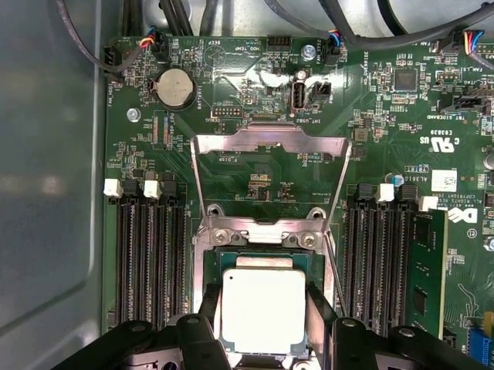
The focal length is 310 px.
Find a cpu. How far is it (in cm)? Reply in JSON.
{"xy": [262, 308], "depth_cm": 15.1}
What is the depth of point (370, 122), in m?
0.164
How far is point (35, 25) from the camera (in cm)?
12.0
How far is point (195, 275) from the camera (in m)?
0.169
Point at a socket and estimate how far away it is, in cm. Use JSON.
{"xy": [259, 233], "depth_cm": 16.4}
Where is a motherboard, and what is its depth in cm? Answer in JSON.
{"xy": [386, 147], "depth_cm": 16.4}
